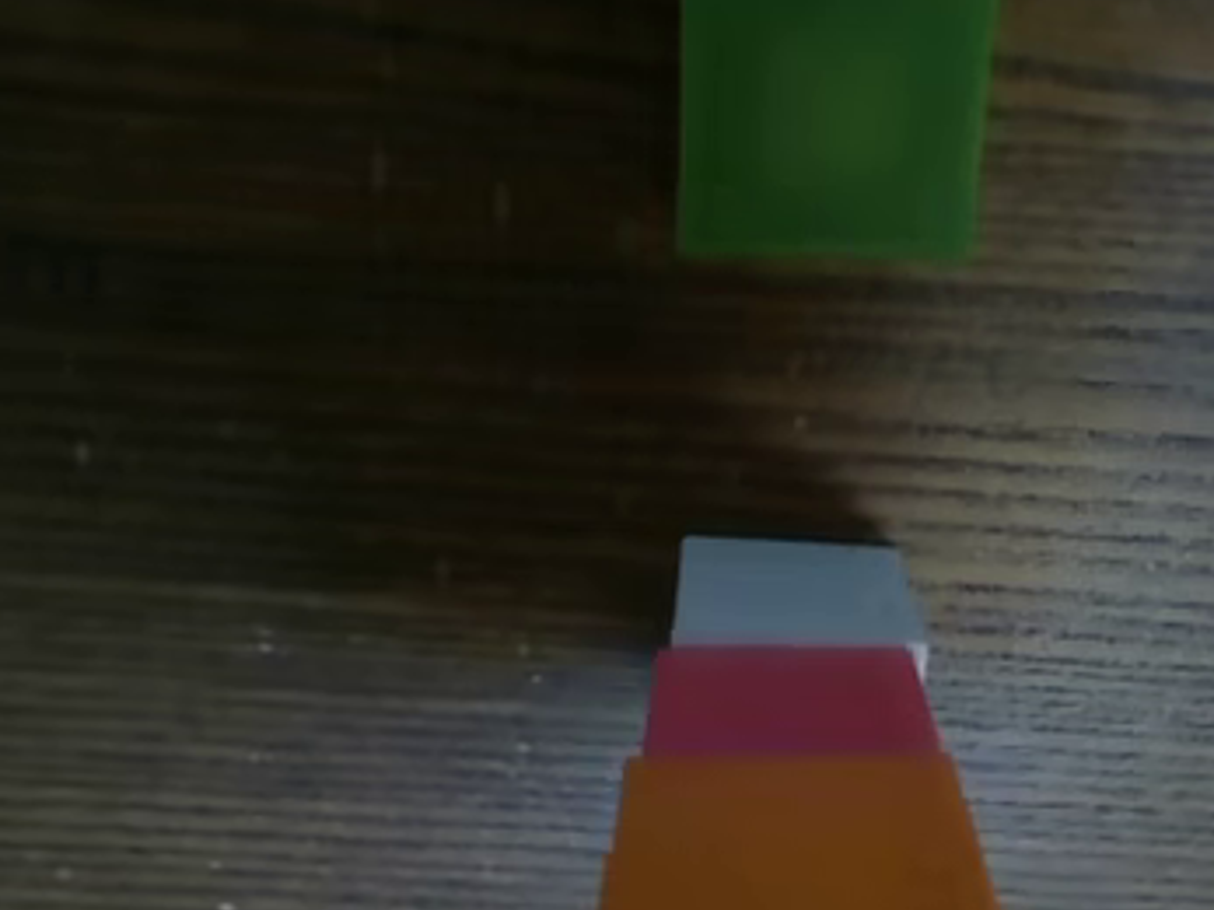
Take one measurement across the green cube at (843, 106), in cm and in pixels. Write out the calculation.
Physical size ~ 2.4 cm
Edges: (685, 104), (986, 109)
Size in the image = sqrt((986 - 685)**2 + (109 - 104)**2) = 301 px
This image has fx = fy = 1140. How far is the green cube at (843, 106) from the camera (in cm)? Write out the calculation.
Distance = focal length * physical size / size in the image = 1140 * 2.4 / 301 = 9.1 cm
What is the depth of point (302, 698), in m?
0.14
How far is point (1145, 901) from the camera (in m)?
0.16
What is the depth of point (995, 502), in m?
0.14
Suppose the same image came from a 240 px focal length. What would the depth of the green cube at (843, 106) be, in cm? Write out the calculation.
Distance = focal length * physical size / size in the image = 240 * 2.4 / 301 = 1.9 cm
